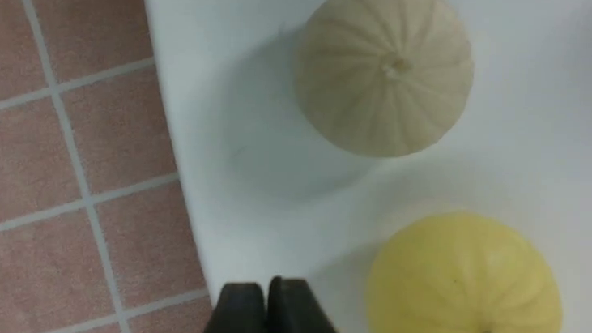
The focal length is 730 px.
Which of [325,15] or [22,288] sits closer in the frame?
[325,15]

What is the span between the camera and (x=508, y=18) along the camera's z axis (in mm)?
229

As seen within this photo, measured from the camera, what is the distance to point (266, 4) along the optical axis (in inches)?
8.95

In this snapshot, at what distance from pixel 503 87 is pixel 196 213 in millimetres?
102

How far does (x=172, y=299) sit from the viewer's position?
0.24 m

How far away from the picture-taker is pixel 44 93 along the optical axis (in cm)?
23.9

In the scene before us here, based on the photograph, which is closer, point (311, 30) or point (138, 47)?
point (311, 30)

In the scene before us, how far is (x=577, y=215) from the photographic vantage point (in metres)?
0.23

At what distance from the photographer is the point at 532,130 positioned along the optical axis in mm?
230

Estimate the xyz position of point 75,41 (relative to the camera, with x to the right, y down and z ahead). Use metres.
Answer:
(-0.073, -0.042, 0.238)

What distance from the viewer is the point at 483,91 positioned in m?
0.23

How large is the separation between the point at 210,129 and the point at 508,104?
9.2cm

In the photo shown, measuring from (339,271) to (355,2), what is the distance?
0.274ft

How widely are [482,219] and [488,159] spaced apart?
0.03m

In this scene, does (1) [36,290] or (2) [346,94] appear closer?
(2) [346,94]

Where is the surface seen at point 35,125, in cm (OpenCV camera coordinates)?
(-8.7, -1.3, 23.9)

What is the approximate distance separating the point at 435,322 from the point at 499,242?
0.098 feet

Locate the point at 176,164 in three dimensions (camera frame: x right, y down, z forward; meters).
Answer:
(-0.040, -0.001, 0.240)

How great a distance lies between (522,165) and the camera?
0.757ft

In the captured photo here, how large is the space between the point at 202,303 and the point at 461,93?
10.7cm

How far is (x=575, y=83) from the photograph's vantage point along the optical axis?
230 mm
